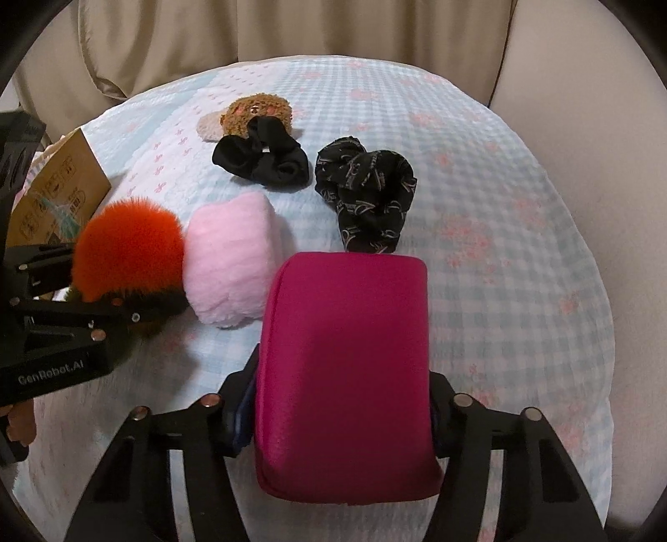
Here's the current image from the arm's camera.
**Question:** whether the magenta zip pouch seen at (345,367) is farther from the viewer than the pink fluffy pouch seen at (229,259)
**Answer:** Nope

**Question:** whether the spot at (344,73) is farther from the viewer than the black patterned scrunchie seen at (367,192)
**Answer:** Yep

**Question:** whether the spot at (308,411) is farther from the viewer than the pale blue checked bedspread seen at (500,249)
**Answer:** Nope

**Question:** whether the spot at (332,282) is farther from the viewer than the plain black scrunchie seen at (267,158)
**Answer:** Nope

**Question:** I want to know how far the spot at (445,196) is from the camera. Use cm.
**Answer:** 16.6 centimetres

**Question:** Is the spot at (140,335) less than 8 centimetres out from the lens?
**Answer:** Nope

